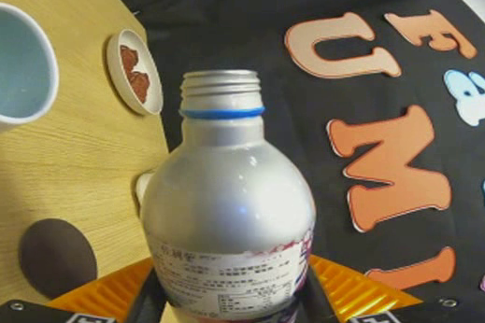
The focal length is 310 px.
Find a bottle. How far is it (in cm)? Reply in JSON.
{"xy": [227, 201], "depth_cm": 9.3}
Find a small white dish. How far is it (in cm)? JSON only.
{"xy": [127, 37], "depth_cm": 50.6}
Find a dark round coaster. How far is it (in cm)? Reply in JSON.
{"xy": [56, 259], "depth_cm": 23.4}
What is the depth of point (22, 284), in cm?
17.9
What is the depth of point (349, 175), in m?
0.745
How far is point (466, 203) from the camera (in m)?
0.654
